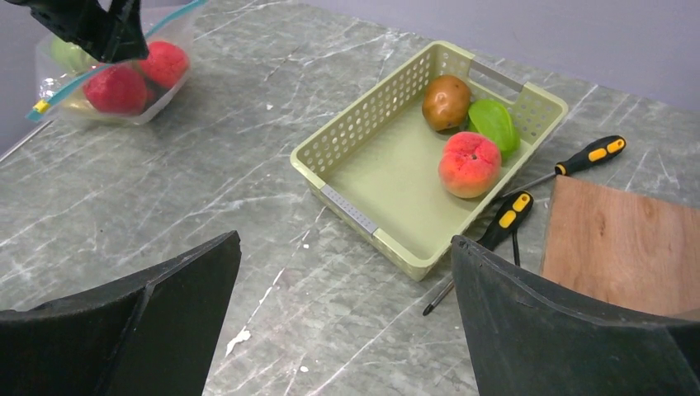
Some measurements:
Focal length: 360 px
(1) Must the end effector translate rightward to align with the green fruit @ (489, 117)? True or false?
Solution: True.
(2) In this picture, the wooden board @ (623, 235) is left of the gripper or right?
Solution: Right.
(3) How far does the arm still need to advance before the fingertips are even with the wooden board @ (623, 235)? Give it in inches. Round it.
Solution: 6 inches.
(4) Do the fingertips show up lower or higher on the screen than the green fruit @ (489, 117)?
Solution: Lower.
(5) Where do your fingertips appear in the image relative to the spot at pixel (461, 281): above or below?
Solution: Above.
